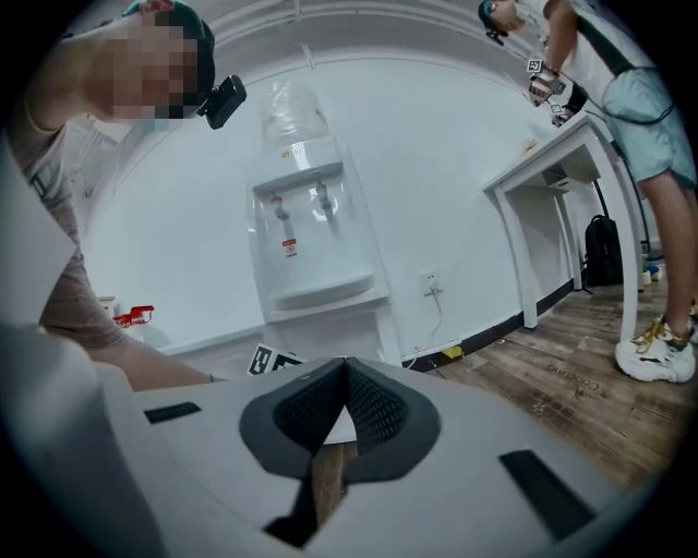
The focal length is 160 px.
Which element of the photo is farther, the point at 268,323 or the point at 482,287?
the point at 482,287

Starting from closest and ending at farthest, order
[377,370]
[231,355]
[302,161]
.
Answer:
1. [377,370]
2. [231,355]
3. [302,161]

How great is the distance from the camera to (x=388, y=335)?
384mm

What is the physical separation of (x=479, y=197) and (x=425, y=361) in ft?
2.698

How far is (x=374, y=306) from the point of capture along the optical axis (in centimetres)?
38.7

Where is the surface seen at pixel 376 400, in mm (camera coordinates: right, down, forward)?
(12, 56, 63)

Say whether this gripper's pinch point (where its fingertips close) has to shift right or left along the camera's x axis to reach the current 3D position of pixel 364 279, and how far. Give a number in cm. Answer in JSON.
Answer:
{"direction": "right", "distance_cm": 3.8}

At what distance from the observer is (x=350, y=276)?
1.226ft

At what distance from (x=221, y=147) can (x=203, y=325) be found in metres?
1.025

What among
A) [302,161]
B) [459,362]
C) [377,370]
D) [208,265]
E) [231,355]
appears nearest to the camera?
[377,370]

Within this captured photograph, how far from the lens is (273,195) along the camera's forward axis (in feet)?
1.287

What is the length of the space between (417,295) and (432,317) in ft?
0.381

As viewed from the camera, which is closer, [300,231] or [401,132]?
[300,231]

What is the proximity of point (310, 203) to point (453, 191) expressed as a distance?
0.684 meters

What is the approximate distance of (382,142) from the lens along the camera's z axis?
0.673 metres

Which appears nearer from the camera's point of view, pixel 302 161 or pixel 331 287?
pixel 331 287

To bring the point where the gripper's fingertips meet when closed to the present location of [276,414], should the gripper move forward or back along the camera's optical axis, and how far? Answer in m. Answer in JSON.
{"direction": "back", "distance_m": 0.063}

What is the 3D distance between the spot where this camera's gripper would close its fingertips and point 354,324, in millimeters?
294

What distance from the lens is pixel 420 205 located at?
2.148 ft

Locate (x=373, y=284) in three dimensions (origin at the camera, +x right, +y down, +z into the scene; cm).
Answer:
(5.1, 1.8, 35.0)

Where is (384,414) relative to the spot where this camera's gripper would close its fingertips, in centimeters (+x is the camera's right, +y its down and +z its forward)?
(2.2, 0.5, -5.0)

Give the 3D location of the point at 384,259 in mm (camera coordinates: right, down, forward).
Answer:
(138, -67, 645)

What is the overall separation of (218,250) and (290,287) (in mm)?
574

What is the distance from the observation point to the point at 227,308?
64.1 cm

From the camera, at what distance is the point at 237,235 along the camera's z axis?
0.658 meters

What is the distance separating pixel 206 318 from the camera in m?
0.641

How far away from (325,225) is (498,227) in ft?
2.831
